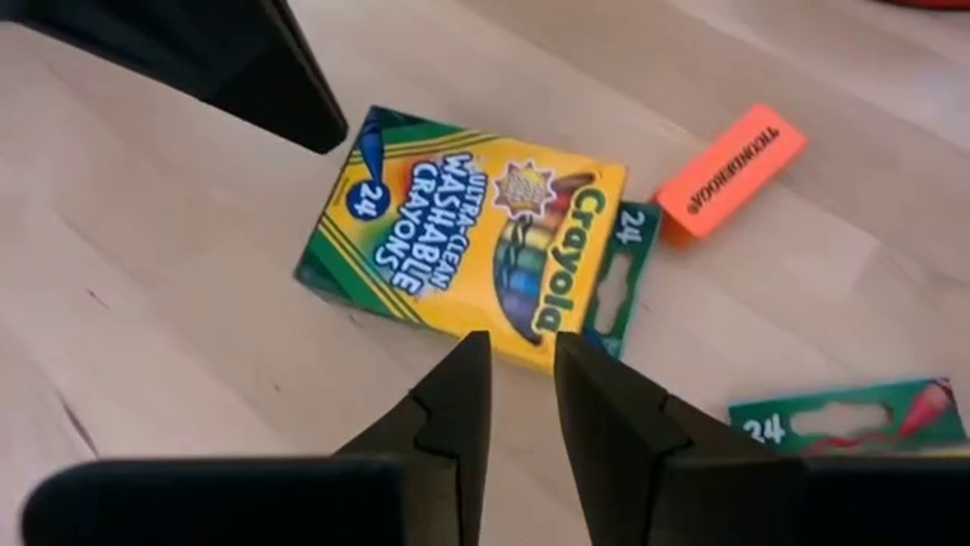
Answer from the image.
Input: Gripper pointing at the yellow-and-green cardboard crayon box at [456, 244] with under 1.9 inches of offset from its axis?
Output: yes
